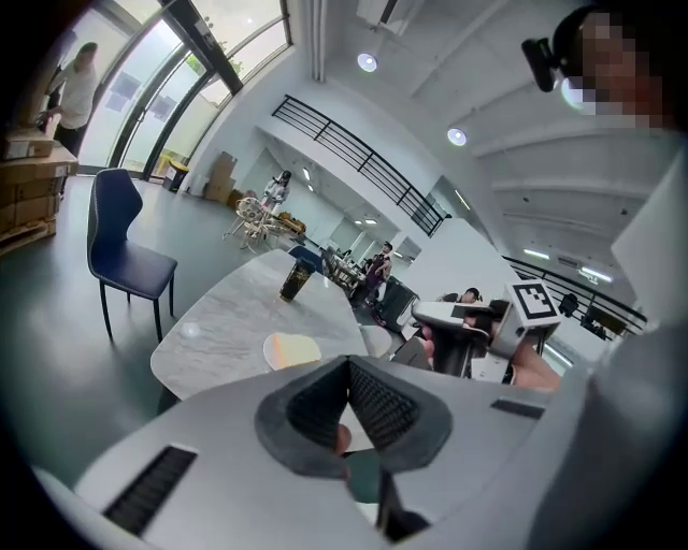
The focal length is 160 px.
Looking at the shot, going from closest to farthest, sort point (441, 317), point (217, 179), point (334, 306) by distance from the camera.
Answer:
1. point (441, 317)
2. point (334, 306)
3. point (217, 179)

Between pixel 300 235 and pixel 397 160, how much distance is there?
444.8cm

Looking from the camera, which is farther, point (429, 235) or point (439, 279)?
point (429, 235)

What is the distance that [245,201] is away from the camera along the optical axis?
2.050m

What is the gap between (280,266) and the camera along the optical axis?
2.997ft

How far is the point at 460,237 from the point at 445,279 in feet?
3.965

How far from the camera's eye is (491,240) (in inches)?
193.23

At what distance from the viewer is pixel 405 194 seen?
164.29 inches

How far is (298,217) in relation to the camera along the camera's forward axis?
6341 millimetres

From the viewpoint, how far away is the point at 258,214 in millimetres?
2253

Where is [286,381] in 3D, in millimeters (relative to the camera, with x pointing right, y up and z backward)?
(-29, -54, -70)

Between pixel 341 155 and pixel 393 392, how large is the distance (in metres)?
4.968

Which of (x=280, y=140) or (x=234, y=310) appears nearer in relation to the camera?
(x=234, y=310)

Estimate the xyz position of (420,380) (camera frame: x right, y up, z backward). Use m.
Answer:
(0.039, -0.054, -0.069)

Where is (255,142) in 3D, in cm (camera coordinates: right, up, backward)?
(-250.5, 375.5, -345.5)

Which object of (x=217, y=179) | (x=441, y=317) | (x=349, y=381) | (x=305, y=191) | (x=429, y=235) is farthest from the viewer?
(x=305, y=191)

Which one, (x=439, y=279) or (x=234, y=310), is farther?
(x=439, y=279)

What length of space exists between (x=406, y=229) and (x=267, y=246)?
12.365 ft

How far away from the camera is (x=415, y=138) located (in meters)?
3.566

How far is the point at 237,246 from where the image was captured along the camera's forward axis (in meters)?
2.423

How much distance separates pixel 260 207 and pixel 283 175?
1054mm

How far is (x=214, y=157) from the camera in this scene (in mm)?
2534

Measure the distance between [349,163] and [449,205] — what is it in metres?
3.630
